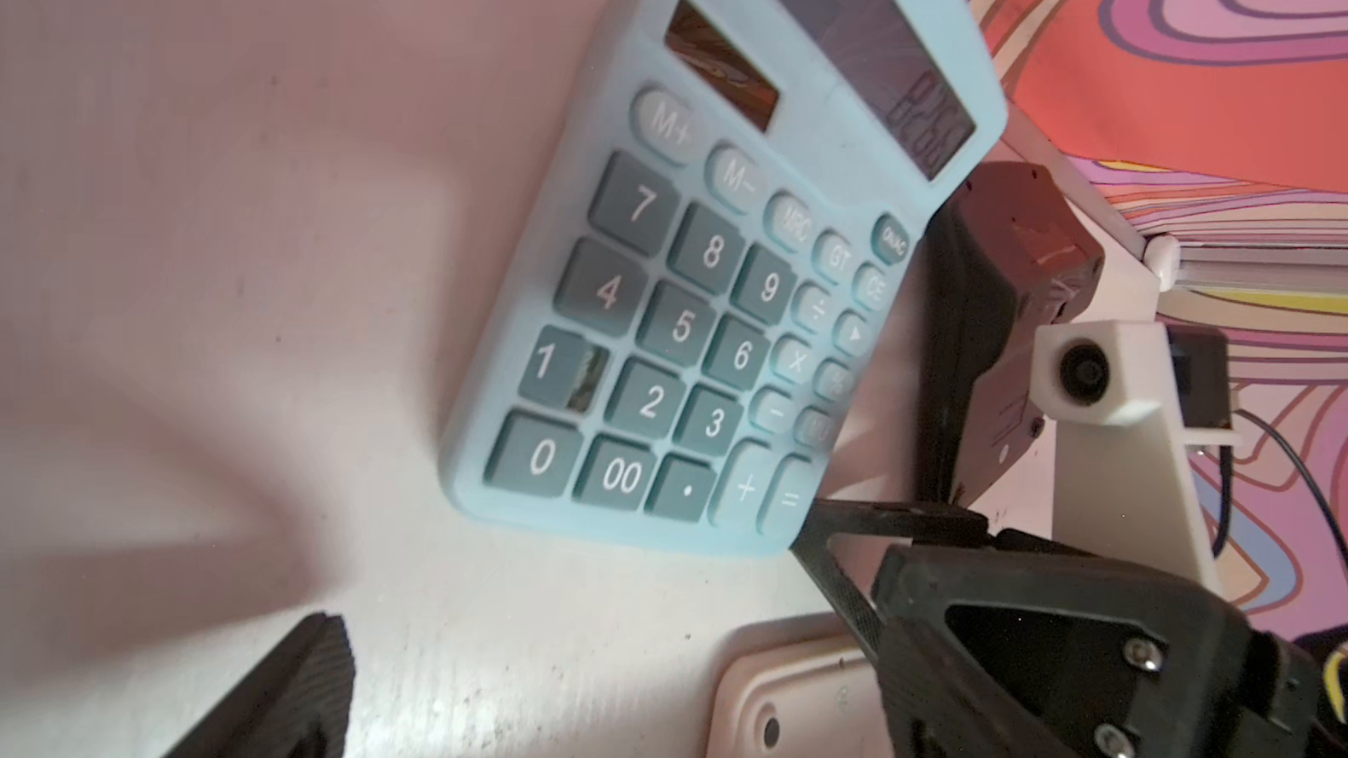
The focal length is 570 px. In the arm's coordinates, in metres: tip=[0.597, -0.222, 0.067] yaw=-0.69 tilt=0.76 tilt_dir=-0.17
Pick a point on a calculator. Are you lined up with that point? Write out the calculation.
Calculator: at (786, 110)
Going straight down, the gripper lands at: (513, 542)
Error right in the image ≈ 0.056 m
Error up in the image ≈ 0.092 m
Image right, in the arm's axes = (cos(yaw), sin(yaw)) = (cos(-0.69), sin(-0.69)) = (0.771, -0.637)
Image up, in the arm's axes = (-sin(yaw), cos(yaw)) = (0.637, 0.771)
Move = error right · image right + error up · image up = 0.056 · (0.771, -0.637) + 0.092 · (0.637, 0.771) = (0.102, 0.035) m
Goal = tip + move = (0.597, -0.222) + (0.102, 0.035) = (0.699, -0.187) m
Distance to move = √(0.102² + 0.035²) = 0.108 m
Lined up (within 0.02 m)? 0.108 ≥ 0.02, so no
